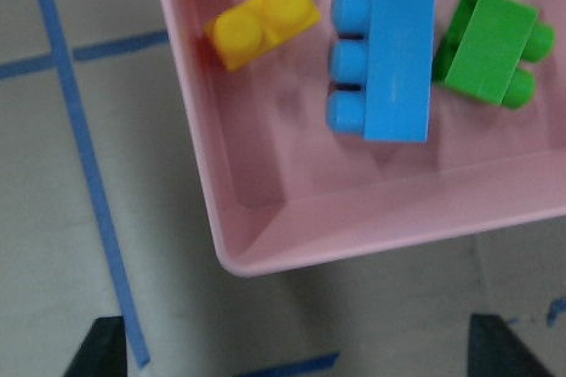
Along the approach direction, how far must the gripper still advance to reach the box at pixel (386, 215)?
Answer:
About 15.0 cm, forward only.
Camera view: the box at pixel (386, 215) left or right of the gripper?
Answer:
Right.
